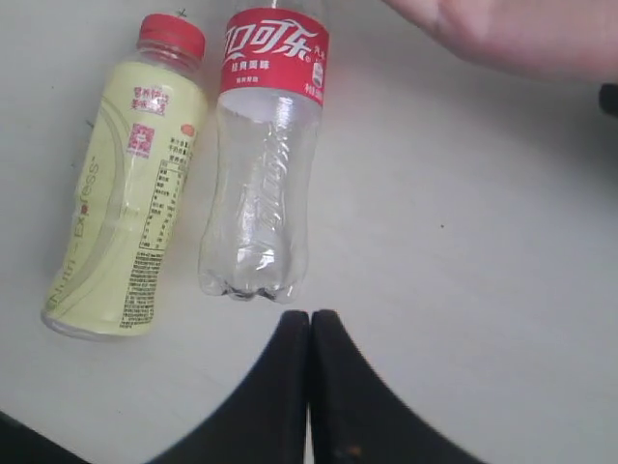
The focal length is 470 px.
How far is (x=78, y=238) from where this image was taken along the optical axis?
27.6cm

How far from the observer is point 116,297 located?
0.896 feet

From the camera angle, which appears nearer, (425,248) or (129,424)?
(425,248)

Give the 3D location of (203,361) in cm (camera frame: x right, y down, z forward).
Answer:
(-6.7, 9.5, 30.9)

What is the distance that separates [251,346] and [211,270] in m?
0.07

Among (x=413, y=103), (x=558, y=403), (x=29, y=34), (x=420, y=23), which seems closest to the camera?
(x=420, y=23)

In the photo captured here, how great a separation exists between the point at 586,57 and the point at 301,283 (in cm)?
19.0

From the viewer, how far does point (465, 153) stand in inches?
11.23

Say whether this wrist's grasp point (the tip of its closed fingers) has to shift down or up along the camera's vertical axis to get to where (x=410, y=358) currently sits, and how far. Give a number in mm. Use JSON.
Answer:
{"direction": "down", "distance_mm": 52}

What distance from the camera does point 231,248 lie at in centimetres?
25.9

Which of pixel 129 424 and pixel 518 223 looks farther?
pixel 129 424

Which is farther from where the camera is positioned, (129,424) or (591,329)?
(129,424)

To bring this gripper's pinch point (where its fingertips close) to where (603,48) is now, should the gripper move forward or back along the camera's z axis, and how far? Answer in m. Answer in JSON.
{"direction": "forward", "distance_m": 0.061}

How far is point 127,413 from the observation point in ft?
1.04

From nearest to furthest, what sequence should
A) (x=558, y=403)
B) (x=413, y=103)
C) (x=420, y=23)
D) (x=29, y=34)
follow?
(x=420, y=23) → (x=558, y=403) → (x=413, y=103) → (x=29, y=34)

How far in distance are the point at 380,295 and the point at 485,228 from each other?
7.2cm

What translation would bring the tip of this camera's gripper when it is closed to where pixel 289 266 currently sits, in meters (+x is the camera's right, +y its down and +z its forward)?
(-0.010, -0.002, 0.145)

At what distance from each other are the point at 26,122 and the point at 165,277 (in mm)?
174

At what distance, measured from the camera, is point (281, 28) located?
260 mm

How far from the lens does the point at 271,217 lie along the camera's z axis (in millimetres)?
263

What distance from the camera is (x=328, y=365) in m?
0.09

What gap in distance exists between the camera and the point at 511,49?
0.626 feet

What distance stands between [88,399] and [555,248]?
1.023 ft

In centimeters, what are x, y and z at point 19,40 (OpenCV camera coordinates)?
(-23.1, -13.9, 38.6)

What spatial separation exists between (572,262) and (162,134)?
242 millimetres

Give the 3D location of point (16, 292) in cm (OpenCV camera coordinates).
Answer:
(-21.3, 5.8, 35.3)

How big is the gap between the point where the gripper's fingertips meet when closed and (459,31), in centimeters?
14.3
